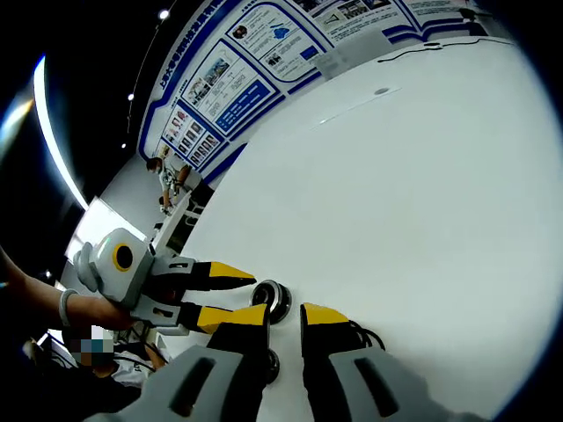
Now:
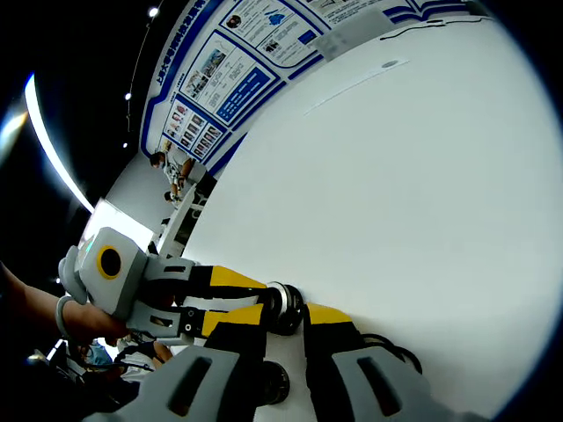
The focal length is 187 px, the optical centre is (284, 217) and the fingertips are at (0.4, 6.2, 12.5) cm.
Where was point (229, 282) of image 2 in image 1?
[225, 274]
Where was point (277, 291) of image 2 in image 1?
[271, 287]
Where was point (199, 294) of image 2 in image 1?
[198, 287]
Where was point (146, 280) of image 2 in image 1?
[152, 275]
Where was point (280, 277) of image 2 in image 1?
[275, 277]
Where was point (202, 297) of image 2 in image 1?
[201, 290]
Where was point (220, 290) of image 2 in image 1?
[217, 282]
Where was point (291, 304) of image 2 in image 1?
[282, 298]
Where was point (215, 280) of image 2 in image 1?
[214, 273]
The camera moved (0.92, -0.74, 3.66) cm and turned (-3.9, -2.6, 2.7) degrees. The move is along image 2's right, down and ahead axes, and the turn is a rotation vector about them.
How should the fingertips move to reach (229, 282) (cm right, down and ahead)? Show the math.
Same point in image 1: (225, 274)
Lens distortion: too large to triangulate
Estimated depth ≈ 13.8 cm
Right of the camera ≈ -4.5 cm
Down from the camera ≈ 5.2 cm
From the fingertips = (right, down, depth) - fingertips = (-4.5, 5.2, 13.8) - (0.4, 6.2, 12.5) = (-4.9, -1.0, 1.3) cm
Is that point where the fingertips would close? maybe
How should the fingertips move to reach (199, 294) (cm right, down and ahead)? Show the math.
Same point in image 1: (198, 287)
Lens distortion: too large to triangulate
Estimated depth ≈ 14.5 cm
Right of the camera ≈ -7.7 cm
Down from the camera ≈ 6.9 cm
From the fingertips = (right, down, depth) - fingertips = (-7.7, 6.9, 14.5) - (0.4, 6.2, 12.5) = (-8.1, 0.7, 2.0) cm
Is that point where the fingertips would close? no
